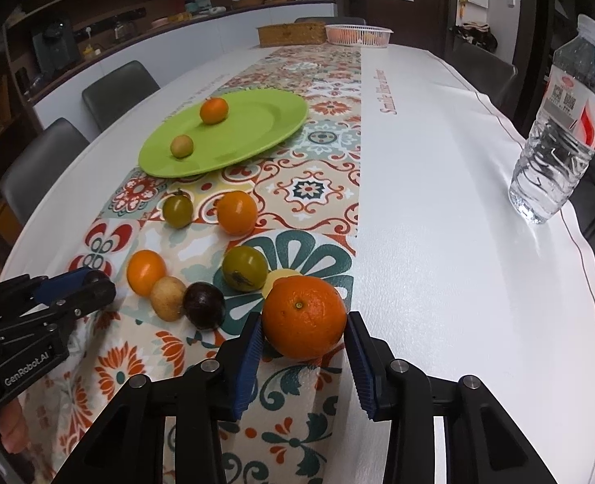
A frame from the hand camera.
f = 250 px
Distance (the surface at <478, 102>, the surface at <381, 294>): 49.0 cm
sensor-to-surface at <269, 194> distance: 21.2 cm
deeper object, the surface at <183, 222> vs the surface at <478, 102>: the surface at <478, 102>
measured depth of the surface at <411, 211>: 18.7 cm
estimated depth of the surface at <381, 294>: 14.8 cm
